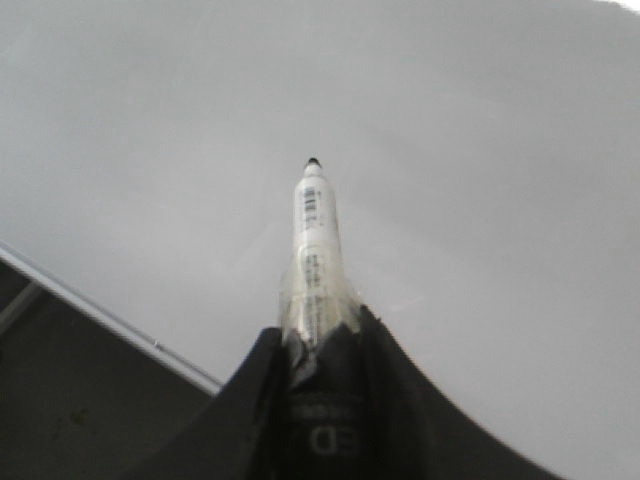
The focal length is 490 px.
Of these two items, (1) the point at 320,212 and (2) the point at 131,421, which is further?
(2) the point at 131,421

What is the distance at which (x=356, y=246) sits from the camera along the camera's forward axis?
12.79 inches

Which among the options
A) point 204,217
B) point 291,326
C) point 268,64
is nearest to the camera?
point 291,326

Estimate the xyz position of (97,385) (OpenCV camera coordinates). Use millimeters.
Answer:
(-471, 337, 1067)

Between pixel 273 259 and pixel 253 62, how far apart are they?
13.7 cm

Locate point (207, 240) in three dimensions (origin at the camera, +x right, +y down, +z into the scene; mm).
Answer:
(-82, 9, 370)

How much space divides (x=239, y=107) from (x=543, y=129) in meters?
0.196

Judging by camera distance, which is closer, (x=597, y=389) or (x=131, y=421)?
(x=597, y=389)

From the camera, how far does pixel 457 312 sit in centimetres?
30.9

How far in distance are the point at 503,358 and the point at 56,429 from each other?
1.024 m

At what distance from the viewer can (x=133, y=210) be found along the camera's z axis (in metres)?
0.391

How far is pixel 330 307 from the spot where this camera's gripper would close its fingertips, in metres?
0.013

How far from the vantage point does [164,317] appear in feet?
1.391

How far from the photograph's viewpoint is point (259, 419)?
0.250ft

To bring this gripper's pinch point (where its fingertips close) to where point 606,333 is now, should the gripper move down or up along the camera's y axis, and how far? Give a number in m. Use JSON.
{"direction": "down", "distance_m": 0.029}

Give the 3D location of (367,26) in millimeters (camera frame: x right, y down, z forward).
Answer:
(32, -129, 315)

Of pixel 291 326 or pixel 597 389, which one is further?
pixel 597 389

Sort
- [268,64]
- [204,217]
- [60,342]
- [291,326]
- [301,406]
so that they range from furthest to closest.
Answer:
[60,342] > [204,217] > [268,64] > [291,326] > [301,406]

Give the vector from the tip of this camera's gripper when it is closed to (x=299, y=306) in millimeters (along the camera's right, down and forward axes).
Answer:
(-7, -13, 4)

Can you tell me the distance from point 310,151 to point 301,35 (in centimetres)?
7.6

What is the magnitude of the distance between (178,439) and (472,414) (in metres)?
0.293

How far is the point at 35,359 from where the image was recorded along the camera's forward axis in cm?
109.5

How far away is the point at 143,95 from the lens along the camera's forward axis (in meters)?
0.360

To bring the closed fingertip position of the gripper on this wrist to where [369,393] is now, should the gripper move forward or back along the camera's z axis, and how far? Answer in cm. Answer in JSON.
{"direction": "back", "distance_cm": 3.1}

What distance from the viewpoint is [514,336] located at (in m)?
0.302

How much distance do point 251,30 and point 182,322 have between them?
239 millimetres

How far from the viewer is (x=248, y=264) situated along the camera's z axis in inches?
14.26
